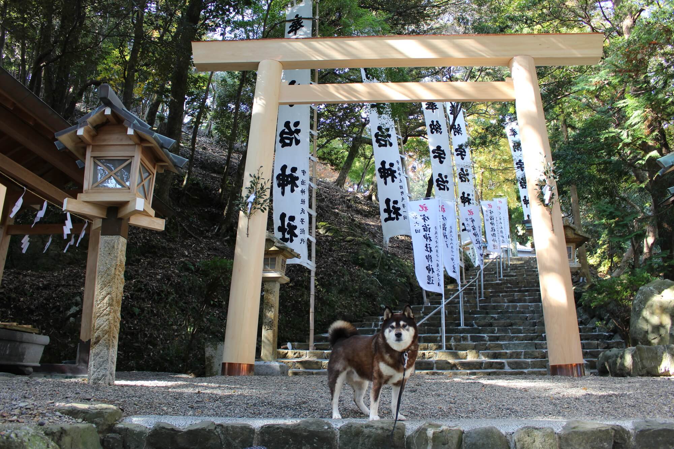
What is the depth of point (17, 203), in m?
6.328
